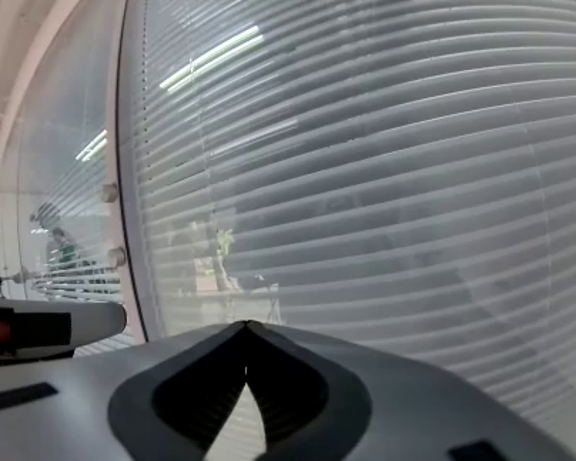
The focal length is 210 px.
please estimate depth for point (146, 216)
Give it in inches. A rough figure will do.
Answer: I'd estimate 11 inches.
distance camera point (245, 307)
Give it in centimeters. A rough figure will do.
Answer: Its depth is about 24 centimeters.
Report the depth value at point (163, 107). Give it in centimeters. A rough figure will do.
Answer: Estimated at 26 centimeters.
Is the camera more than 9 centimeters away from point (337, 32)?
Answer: Yes
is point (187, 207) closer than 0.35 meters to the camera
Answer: Yes
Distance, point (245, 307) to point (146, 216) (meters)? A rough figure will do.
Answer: About 0.20 meters, straight-line.
